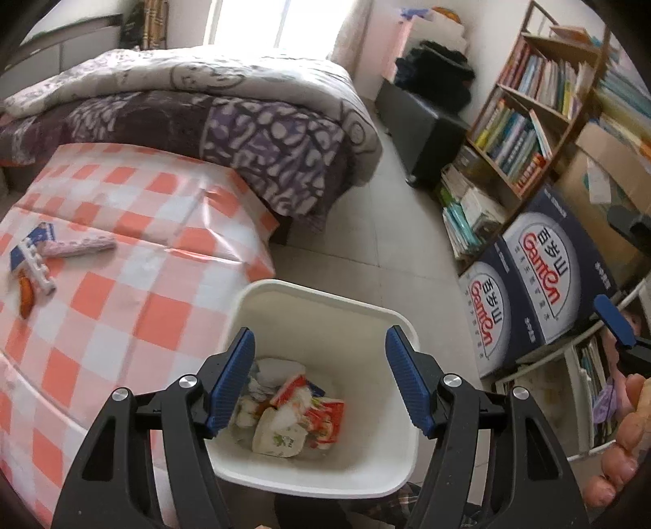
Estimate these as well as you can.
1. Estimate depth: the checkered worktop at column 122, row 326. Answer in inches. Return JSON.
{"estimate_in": 8.0}
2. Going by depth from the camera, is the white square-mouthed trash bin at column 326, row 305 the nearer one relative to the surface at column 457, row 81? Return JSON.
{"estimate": true}
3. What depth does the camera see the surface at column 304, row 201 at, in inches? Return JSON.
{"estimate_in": 18.8}
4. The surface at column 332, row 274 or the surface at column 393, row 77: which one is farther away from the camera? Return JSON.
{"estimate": "surface at column 393, row 77"}
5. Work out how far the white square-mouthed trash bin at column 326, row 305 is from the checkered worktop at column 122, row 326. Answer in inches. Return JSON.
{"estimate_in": 9.5}
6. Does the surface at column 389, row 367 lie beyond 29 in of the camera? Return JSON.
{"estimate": false}
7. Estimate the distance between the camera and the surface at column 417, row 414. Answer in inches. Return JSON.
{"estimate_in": 2.8}
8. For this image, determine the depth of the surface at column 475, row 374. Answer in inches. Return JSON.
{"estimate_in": 22.8}
